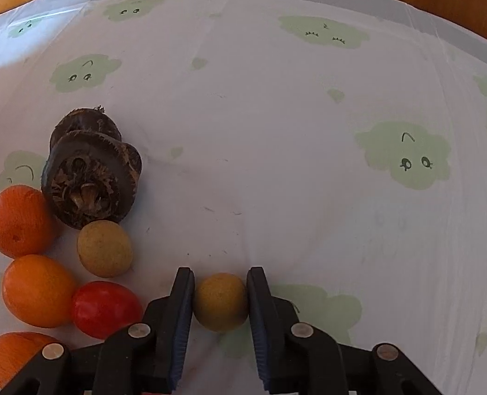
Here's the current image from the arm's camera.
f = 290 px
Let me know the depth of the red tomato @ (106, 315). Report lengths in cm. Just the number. 9.7
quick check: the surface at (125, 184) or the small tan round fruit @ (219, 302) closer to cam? small tan round fruit @ (219, 302)
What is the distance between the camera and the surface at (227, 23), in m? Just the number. 0.196
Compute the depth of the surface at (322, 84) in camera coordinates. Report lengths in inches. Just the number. 6.6
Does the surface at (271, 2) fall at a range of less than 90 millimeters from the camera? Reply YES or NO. NO.
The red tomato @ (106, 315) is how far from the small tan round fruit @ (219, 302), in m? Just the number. 0.047
